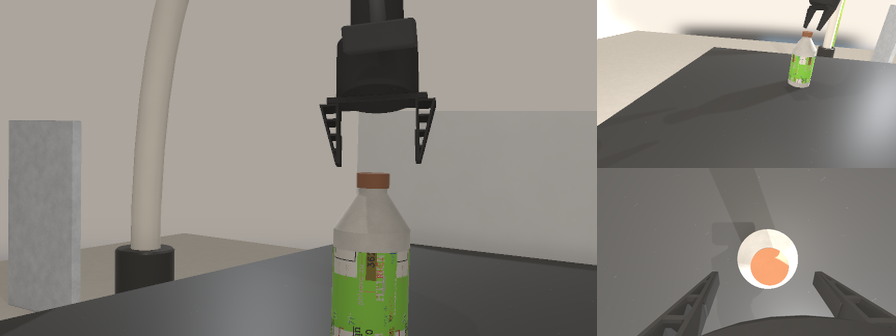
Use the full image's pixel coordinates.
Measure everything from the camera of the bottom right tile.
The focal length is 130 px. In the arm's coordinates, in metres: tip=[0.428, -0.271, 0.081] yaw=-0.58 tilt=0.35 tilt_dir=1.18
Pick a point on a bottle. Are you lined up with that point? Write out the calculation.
Bottle: pixel (767, 259)
Going straight down, the gripper lands at: (765, 274)
Gap right in the picture: about 0.003 m
Gap up in the picture: about 0.012 m
Picture right, in the arm's axes = (cos(yaw), sin(yaw)) = (cos(-0.58), sin(-0.58)) = (0.836, -0.548)
Picture up, in the arm's axes = (-sin(yaw), cos(yaw)) = (0.548, 0.836)
Move = gap right * picture right + gap up * picture up = 0.003 * (0.836, -0.548) + 0.012 * (0.548, 0.836) = (0.009, 0.008) m
New position = tip + move = (0.428, -0.271) + (0.009, 0.008) = (0.437, -0.263) m
Length of the move = sqrt(0.009^2 + 0.008^2) = 0.012 m
Lined up (within 0.02 m)? 0.012 < 0.02, so yes
